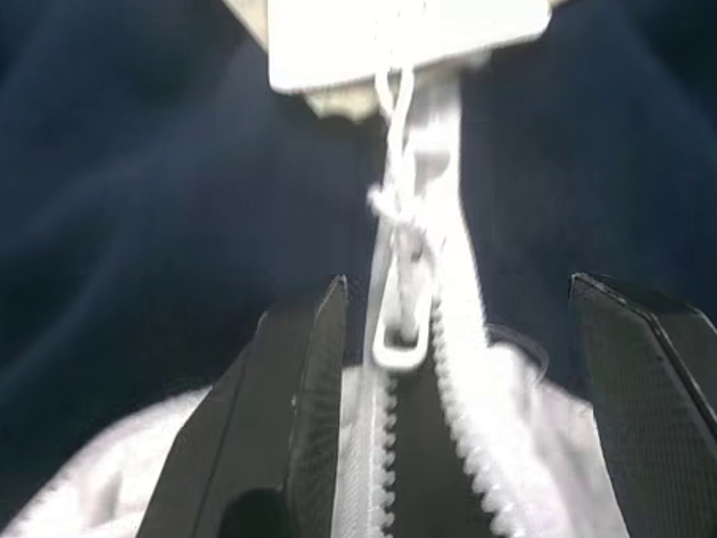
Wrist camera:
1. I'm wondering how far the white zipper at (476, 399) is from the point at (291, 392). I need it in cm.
About 4.1cm
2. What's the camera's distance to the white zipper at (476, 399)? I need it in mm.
About 101mm
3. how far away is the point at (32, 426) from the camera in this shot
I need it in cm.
About 10.1cm
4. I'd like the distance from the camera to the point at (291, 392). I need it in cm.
About 7.1cm
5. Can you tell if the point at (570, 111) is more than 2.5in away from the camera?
Yes
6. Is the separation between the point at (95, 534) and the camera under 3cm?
No
